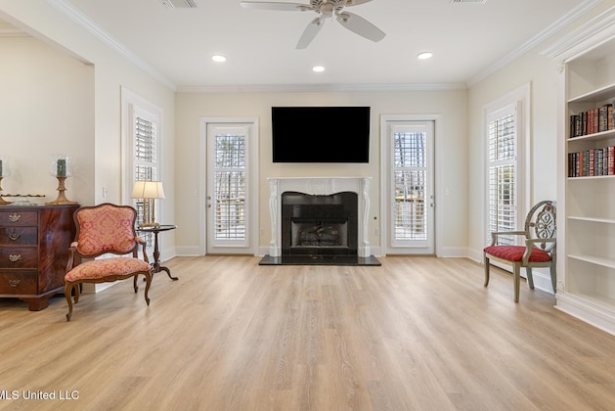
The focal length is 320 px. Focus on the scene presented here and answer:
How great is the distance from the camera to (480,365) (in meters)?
2.09

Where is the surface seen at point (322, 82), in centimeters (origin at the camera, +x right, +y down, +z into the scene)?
(25, -211, 547)

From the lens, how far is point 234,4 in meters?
3.18

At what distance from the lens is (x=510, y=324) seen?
108 inches

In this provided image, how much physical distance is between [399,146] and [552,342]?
3898 mm

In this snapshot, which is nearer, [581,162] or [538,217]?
[581,162]

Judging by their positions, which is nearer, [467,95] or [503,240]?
[503,240]

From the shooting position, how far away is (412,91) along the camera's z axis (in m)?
5.62

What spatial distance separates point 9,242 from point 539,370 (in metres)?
4.55

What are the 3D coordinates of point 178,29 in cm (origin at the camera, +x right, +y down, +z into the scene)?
(-149, -203, 367)

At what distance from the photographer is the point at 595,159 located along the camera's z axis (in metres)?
2.83

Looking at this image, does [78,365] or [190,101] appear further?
[190,101]

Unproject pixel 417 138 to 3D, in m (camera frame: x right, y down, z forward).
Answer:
(1.95, -1.20, 5.69)

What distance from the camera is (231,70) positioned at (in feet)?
16.1

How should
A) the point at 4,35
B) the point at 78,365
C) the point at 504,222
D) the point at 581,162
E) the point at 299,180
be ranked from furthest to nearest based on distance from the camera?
1. the point at 299,180
2. the point at 504,222
3. the point at 4,35
4. the point at 581,162
5. the point at 78,365

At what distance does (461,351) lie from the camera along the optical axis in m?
2.27

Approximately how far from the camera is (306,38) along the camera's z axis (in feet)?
10.0

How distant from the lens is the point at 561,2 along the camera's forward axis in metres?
3.18

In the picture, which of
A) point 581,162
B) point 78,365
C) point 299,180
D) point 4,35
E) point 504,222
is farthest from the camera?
point 299,180

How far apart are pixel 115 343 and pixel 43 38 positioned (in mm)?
2939

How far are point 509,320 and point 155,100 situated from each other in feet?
18.0

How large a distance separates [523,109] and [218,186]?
4797mm

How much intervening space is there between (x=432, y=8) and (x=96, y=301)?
4.63m
